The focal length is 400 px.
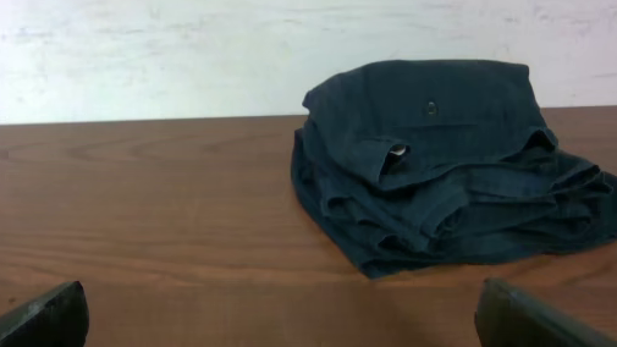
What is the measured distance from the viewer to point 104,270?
1.108 feet

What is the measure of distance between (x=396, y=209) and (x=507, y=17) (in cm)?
37.3

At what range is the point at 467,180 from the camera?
1.133 feet

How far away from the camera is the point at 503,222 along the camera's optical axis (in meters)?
0.34

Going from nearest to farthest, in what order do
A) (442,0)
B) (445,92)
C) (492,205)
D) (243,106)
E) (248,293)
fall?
(248,293), (492,205), (445,92), (442,0), (243,106)

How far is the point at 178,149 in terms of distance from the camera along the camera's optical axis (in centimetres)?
53.2

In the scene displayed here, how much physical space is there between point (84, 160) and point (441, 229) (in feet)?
1.48

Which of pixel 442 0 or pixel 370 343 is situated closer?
pixel 370 343

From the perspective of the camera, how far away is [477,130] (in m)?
0.41

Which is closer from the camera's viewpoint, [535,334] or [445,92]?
[535,334]

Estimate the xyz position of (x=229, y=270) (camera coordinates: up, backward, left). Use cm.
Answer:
(-8.4, -33.8, 6.9)

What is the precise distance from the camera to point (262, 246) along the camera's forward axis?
365 mm

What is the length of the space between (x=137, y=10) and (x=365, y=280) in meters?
0.47

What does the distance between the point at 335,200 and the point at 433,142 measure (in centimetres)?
12.2

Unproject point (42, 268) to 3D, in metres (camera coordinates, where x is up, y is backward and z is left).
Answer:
(-0.086, -0.339, 0.240)

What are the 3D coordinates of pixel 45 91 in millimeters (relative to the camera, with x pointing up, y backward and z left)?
(131, -593, 417)

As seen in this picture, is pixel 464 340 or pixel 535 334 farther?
pixel 464 340

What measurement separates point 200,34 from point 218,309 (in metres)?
0.40

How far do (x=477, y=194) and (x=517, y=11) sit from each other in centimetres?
32.9

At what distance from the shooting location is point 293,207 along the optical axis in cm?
41.5

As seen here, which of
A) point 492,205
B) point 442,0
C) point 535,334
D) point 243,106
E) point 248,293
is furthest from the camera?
point 243,106

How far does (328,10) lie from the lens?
53.6 cm

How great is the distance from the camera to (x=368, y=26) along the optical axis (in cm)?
54.8
